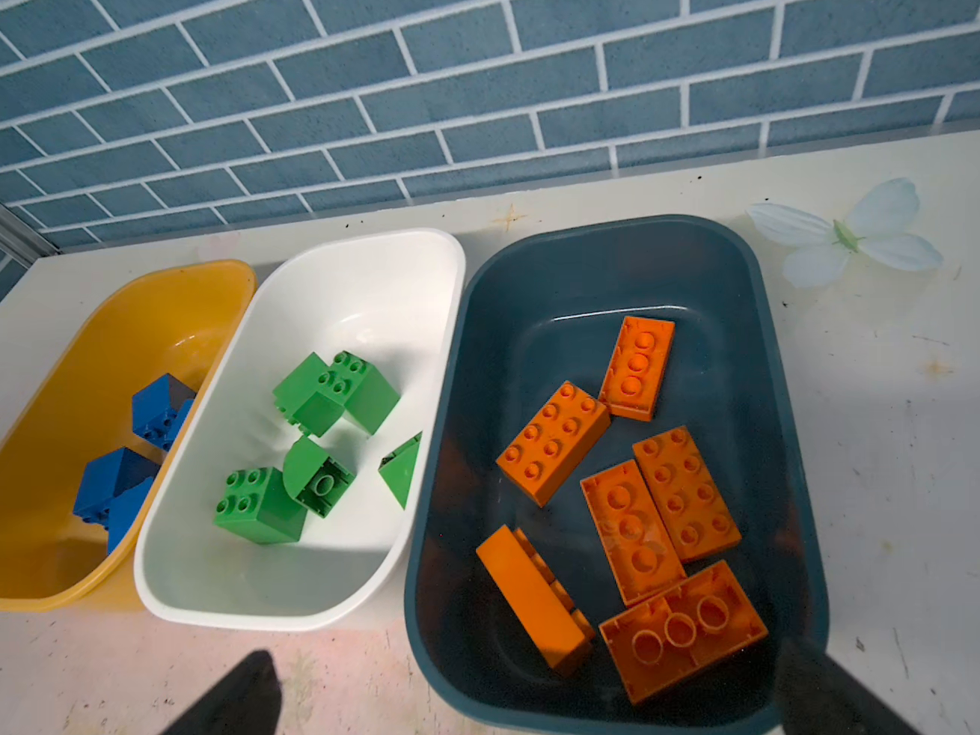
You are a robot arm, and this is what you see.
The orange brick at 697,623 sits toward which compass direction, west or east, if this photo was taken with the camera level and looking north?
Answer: East.
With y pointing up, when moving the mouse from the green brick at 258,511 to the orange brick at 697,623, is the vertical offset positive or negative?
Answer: Negative.
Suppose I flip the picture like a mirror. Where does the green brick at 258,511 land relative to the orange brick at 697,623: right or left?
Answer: Right.
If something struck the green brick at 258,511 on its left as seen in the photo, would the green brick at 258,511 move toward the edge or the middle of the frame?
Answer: The middle.
